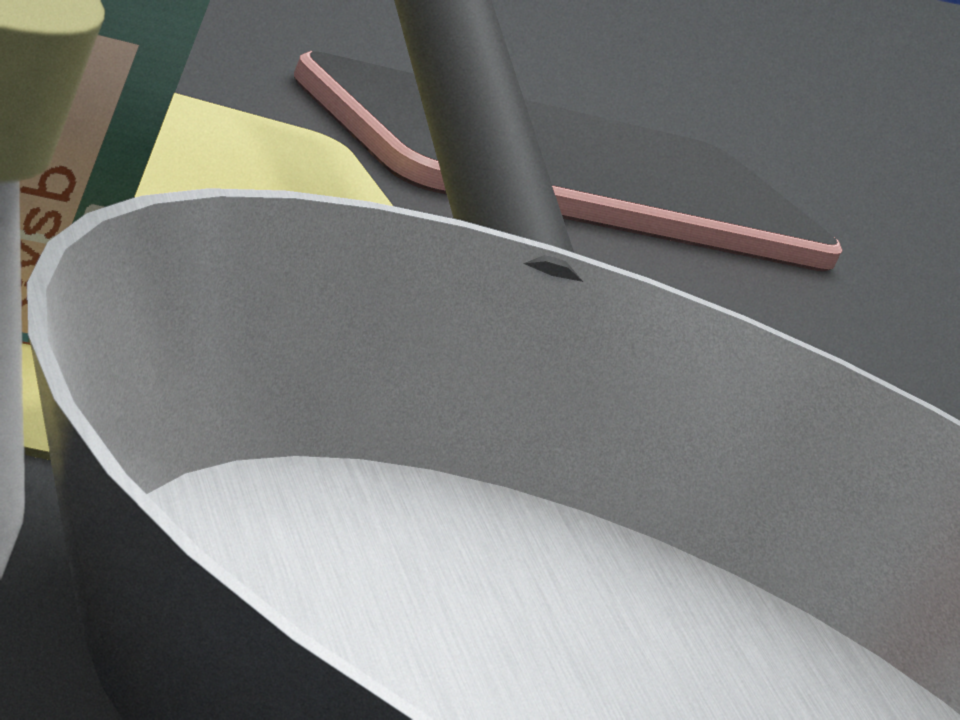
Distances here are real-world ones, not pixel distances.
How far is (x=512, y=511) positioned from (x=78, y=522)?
0.150 metres

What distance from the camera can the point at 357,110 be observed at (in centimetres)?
77.5

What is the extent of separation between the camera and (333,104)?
0.784 m

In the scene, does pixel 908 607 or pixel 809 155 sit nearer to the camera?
pixel 908 607

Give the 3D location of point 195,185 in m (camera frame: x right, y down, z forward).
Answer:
(-0.065, -0.040, 0.684)

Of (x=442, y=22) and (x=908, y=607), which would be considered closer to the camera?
(x=908, y=607)

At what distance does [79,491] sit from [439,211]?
0.331m

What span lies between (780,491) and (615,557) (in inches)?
1.60

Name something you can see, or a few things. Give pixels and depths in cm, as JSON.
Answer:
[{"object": "phone", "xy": [587, 168], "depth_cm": 80.8}]

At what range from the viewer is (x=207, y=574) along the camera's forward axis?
1.281 feet

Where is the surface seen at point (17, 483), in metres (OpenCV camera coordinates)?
(-0.039, 0.010, 0.251)

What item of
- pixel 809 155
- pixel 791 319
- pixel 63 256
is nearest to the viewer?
pixel 63 256

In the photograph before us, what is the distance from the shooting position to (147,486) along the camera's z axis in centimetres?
50.8

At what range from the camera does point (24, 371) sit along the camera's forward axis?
21.49 inches

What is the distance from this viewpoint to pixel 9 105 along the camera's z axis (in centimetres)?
23.1

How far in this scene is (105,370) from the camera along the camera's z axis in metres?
0.492

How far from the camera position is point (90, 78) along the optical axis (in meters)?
0.537

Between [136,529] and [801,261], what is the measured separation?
1.480ft
